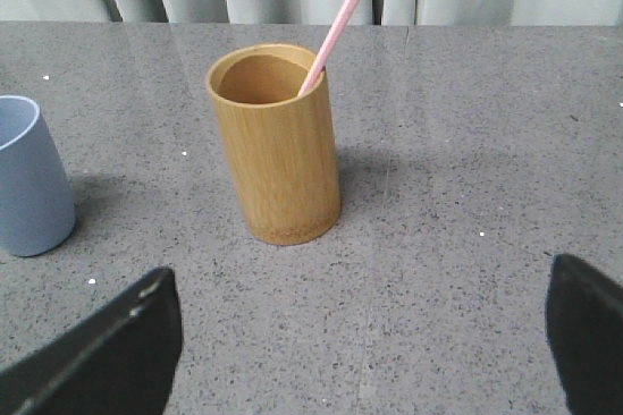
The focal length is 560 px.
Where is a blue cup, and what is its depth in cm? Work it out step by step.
Pixel: (36, 196)
Edge pixels: (37, 104), (37, 254)
Size in the image = 254 − 104 = 150 px
Actual size ≈ 11.4 cm
Depth = focal length × actual size ÷ size in the image = 560 × 11.4 ÷ 150 = 42.6 cm
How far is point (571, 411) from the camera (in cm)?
10.7
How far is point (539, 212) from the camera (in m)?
0.437
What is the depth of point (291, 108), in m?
0.345
